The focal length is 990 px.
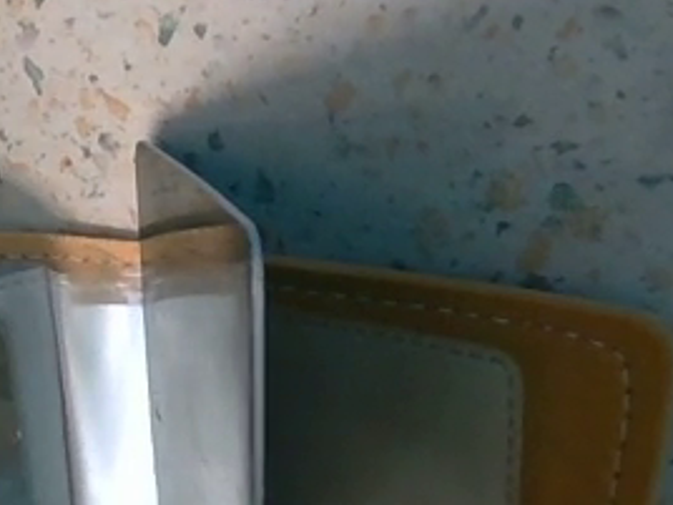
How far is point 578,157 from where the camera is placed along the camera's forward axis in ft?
0.332

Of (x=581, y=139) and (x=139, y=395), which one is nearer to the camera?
(x=581, y=139)

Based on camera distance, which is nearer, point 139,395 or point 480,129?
point 480,129

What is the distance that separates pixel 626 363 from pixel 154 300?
2.12 inches

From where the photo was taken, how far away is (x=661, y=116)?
0.098 metres

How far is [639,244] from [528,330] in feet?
0.045

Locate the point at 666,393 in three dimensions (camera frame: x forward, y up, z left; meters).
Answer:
(0.096, -0.014, -0.031)

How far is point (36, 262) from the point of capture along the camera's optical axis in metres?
0.122

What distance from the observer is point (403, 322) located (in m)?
0.106

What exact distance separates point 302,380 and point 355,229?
18 millimetres

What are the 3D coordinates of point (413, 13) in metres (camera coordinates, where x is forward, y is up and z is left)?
(0.103, 0.024, -0.007)

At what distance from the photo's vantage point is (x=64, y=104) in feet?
0.393

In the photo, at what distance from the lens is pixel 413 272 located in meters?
0.107

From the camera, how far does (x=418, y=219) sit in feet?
0.355

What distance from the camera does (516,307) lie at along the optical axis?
101 millimetres
